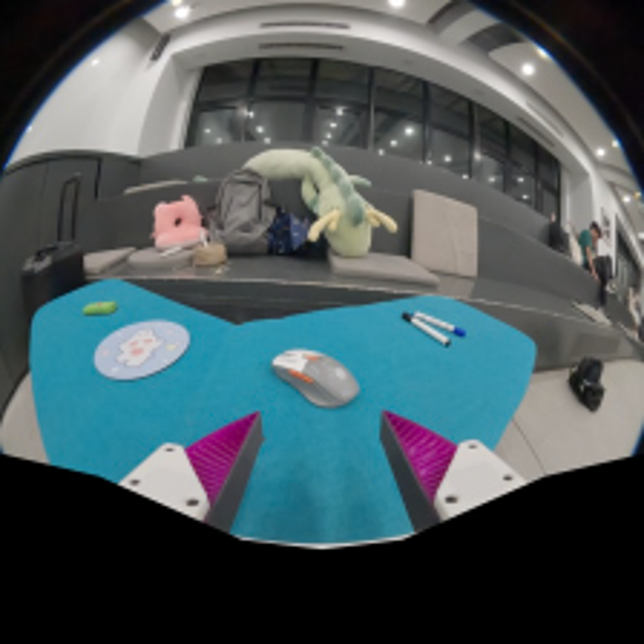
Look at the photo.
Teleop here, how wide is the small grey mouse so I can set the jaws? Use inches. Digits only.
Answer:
2.3
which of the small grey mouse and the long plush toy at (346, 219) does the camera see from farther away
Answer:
long plush toy
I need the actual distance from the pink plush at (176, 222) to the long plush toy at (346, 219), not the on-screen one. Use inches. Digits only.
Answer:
35.8
